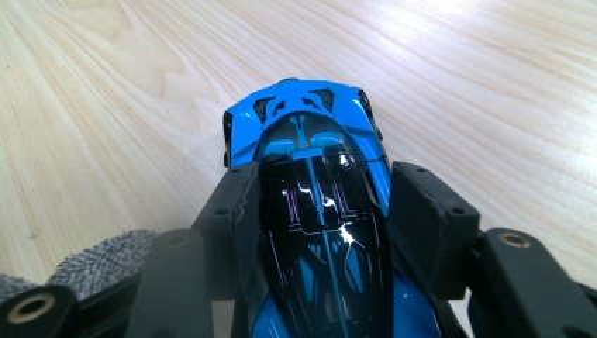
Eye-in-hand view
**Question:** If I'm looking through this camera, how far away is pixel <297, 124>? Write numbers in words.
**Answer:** Eleven centimetres

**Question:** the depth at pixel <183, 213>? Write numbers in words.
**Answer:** Fourteen centimetres

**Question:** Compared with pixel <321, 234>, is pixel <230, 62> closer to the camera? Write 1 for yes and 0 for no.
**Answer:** 0

